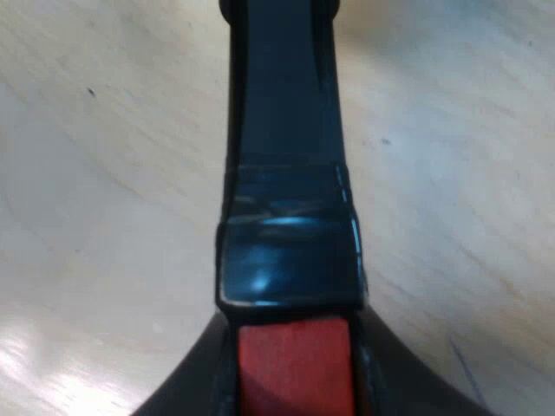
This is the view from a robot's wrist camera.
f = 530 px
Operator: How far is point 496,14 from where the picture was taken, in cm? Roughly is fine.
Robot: 23 centimetres
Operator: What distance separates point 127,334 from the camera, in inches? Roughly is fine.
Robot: 8 inches
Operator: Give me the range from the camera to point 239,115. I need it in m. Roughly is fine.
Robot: 0.10 metres
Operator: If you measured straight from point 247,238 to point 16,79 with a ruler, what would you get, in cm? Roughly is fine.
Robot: 19 centimetres
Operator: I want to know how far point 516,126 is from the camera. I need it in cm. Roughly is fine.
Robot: 21 centimetres
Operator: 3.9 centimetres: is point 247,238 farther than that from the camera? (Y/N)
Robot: Y
